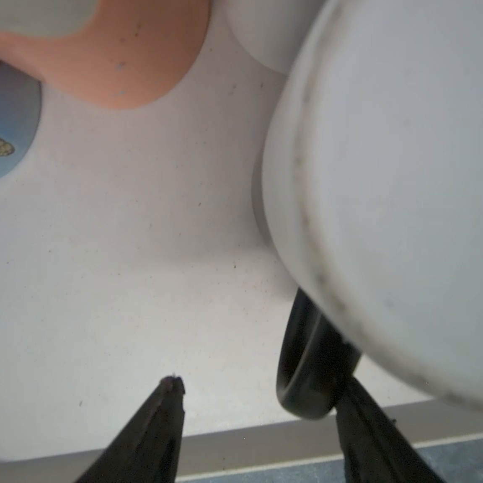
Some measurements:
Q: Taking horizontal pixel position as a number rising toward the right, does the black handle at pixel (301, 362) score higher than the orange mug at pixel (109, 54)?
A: yes
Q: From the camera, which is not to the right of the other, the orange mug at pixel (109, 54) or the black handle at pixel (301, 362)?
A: the orange mug
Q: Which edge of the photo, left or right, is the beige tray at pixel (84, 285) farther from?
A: right
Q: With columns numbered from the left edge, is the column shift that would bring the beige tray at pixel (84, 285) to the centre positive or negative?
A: positive
